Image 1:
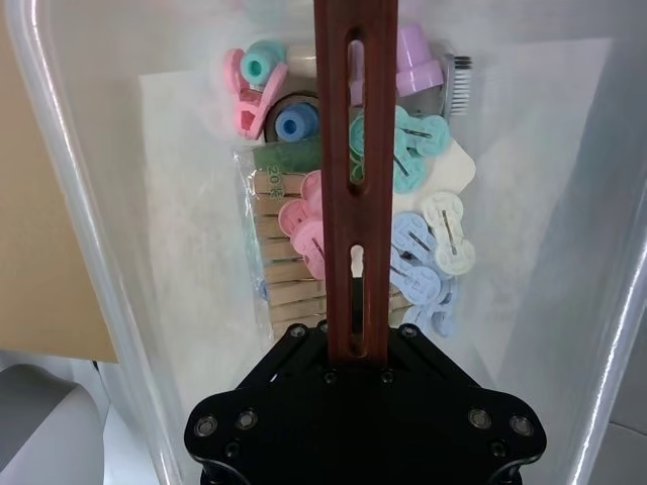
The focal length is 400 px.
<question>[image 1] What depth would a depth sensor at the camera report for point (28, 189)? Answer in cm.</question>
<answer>About 34.0 cm.</answer>
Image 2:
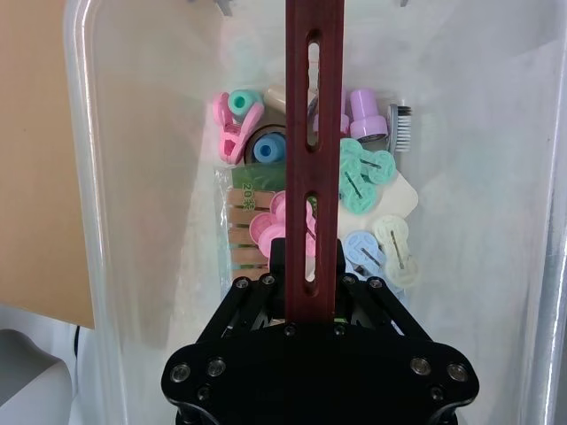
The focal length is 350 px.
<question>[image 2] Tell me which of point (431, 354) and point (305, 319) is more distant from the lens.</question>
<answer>Point (305, 319).</answer>
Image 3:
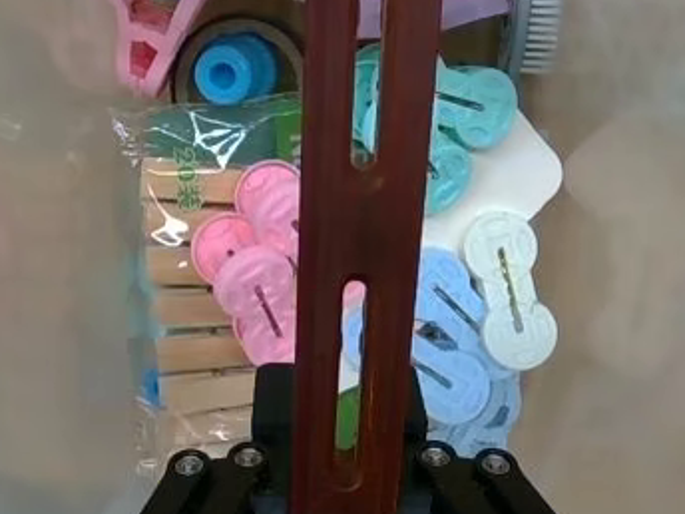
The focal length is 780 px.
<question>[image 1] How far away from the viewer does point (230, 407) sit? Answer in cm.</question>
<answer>About 11.3 cm.</answer>
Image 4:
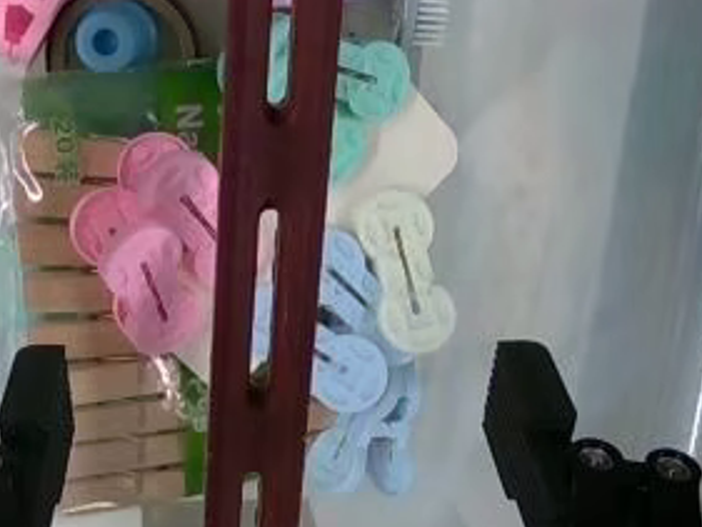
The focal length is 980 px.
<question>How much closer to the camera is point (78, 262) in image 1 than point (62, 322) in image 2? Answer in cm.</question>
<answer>13.4 cm.</answer>
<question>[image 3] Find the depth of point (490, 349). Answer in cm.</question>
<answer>About 29.2 cm.</answer>
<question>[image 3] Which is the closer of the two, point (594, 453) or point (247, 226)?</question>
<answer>Point (247, 226).</answer>
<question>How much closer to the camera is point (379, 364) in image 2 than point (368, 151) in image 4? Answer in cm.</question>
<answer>20.7 cm.</answer>
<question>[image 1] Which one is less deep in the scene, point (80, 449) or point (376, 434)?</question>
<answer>Point (376, 434).</answer>
